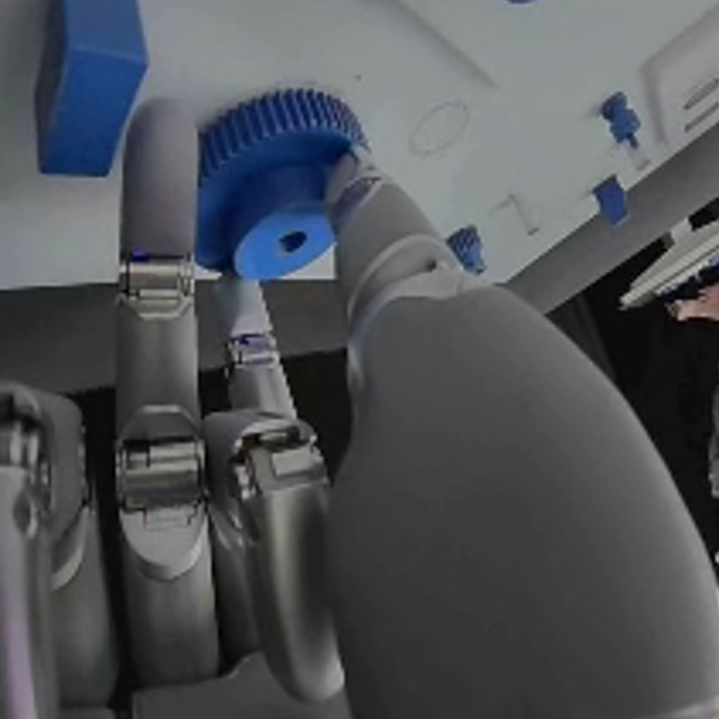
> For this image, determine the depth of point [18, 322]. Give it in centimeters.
14.0
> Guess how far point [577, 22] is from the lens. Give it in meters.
0.119
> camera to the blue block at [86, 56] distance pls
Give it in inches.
2.1
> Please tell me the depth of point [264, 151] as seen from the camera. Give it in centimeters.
10.9
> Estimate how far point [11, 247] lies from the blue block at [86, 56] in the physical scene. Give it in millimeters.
85
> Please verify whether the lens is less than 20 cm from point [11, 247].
Yep
